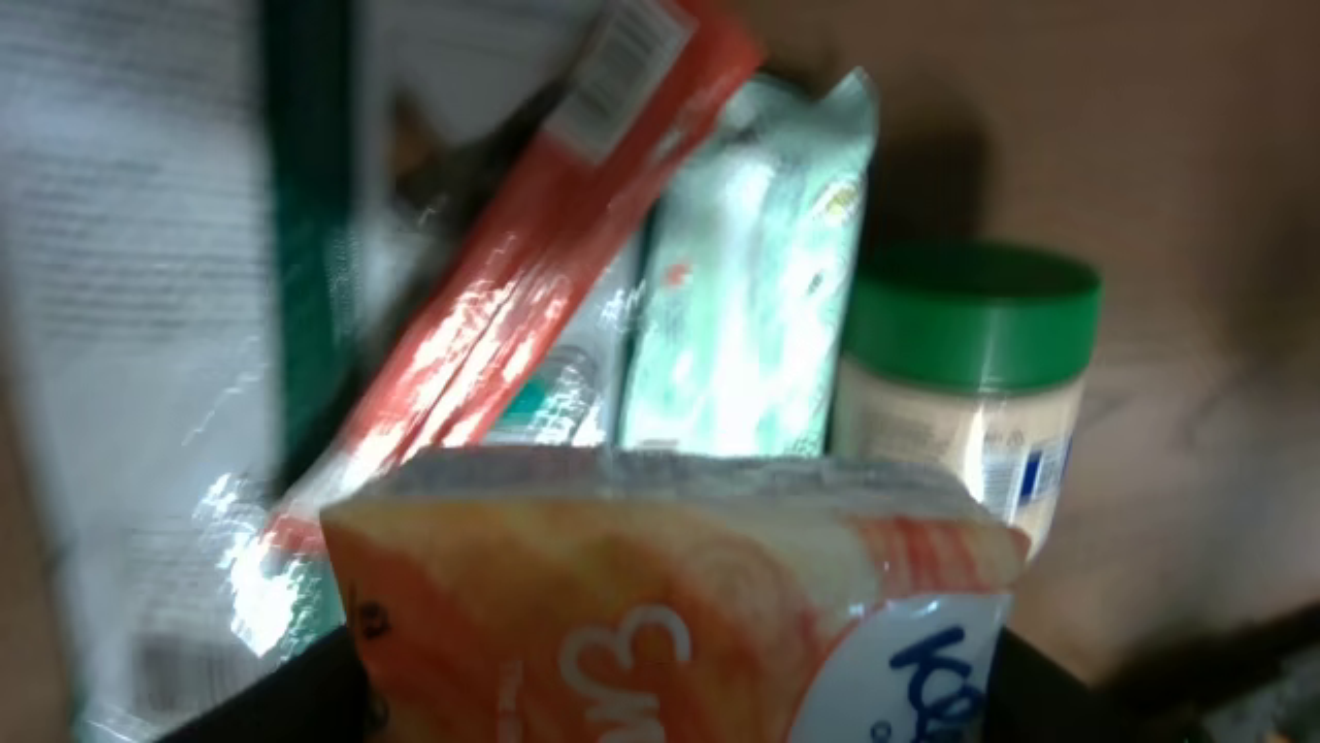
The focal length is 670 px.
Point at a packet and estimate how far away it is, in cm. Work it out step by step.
Location: (603, 597)
Opposite edges: (343, 595), (1007, 595)
Apparent size = 1007 - 343 = 664 px
True size ≈ 6.5 cm
Distance from the camera = focal length * true size / apparent size = 670 * 6.5 / 664 = 6.6 cm
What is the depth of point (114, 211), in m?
0.13
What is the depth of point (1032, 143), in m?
0.21
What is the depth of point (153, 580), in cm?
16.3
